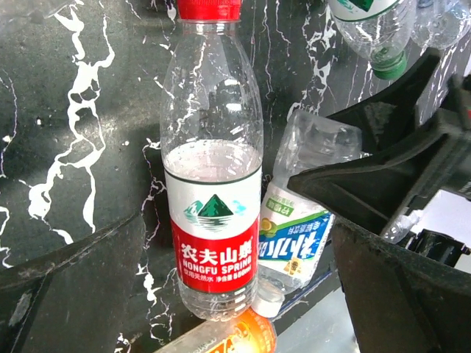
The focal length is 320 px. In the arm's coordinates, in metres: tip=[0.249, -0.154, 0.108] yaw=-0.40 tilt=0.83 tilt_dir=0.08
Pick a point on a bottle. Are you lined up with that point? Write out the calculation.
Bottle: at (212, 117)
Going straight down, the gripper lands at: (166, 175)
Error right in the image ≈ 0.021 m
Error up in the image ≈ 0.036 m
Image right, in the arm's axes = (cos(yaw), sin(yaw)) = (cos(-0.40), sin(-0.40)) = (0.921, -0.389)
Image up, in the arm's axes = (-sin(yaw), cos(yaw)) = (0.389, 0.921)
Move = error right × image right + error up × image up = 0.021 × (0.921, -0.389) + 0.036 × (0.389, 0.921) = (0.033, 0.025) m
Goal = tip + move = (0.249, -0.154) + (0.033, 0.025) = (0.282, -0.129) m
Distance to move = √(0.033² + 0.025²) = 0.041 m
Lined up (within 0.02 m)? 0.041 ≥ 0.02, so no
